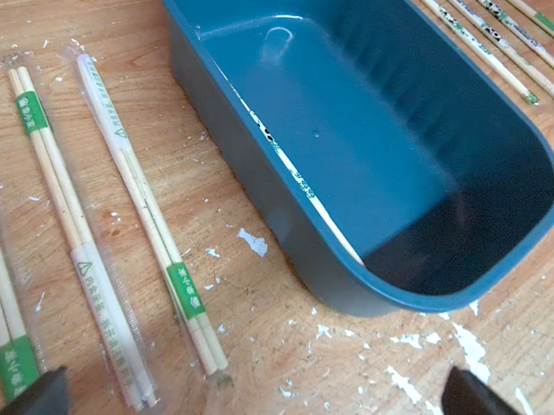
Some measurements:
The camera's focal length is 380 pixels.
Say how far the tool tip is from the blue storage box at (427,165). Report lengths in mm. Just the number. 225
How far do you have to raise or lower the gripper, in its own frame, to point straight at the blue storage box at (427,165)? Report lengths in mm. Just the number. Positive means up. -28
